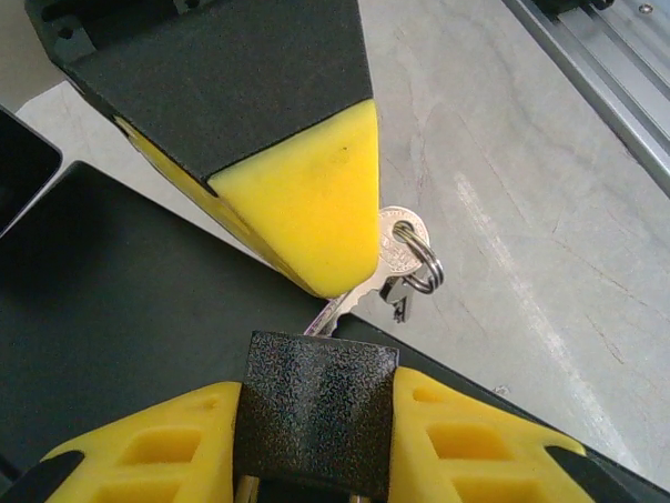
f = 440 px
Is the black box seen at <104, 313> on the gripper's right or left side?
Left
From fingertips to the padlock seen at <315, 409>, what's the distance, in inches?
Roughly 0.3 in
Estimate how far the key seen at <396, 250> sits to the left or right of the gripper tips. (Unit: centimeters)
Right by 2.0 cm
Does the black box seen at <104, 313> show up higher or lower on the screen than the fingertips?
Higher
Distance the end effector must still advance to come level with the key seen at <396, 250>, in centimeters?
Roughly 2.3 cm
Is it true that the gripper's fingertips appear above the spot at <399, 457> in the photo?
Yes
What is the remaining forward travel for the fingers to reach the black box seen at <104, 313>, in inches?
Roughly 1.0 in
